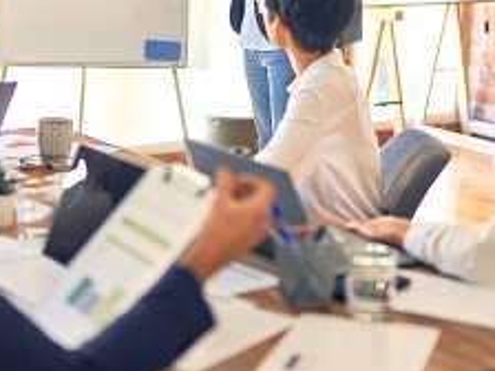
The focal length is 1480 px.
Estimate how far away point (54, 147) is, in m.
3.340
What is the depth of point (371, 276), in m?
2.314
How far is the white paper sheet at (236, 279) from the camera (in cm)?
246.9
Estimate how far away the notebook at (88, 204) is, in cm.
260.0
